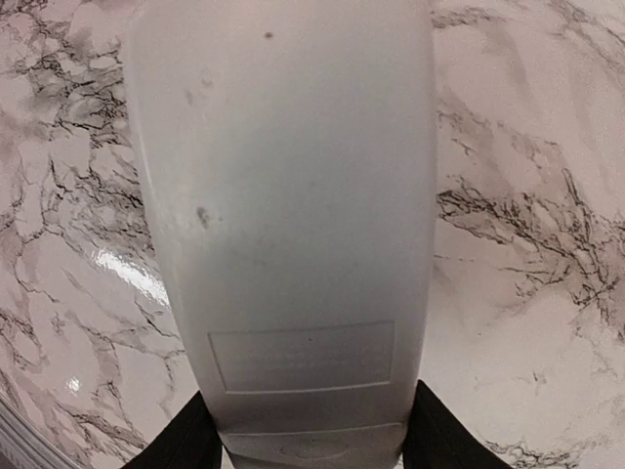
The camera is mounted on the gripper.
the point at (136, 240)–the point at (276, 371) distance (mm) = 138
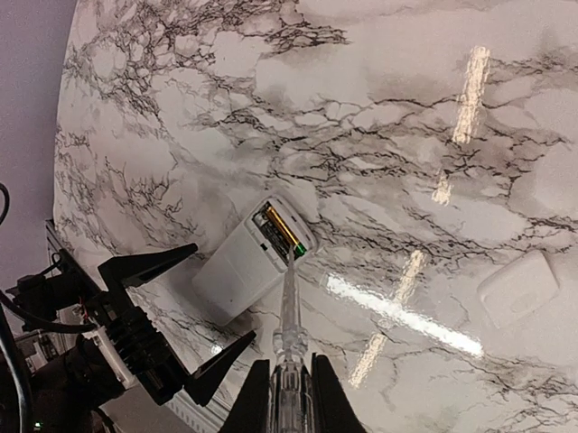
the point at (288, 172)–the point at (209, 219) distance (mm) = 94
